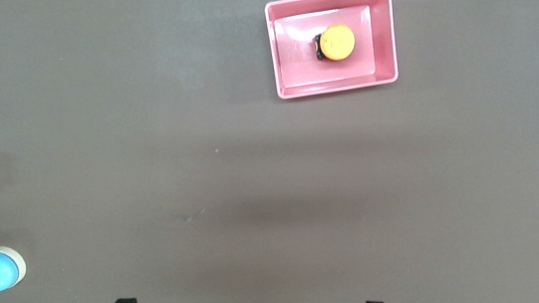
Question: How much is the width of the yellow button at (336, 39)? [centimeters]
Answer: Somewhere near 3.8 cm.

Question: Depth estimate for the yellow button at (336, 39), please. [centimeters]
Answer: Close to 43.6 cm.

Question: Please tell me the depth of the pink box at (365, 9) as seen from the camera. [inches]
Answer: Depth: 19.7 in.

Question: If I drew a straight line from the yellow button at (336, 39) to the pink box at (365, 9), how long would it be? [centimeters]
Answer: 10.0 cm

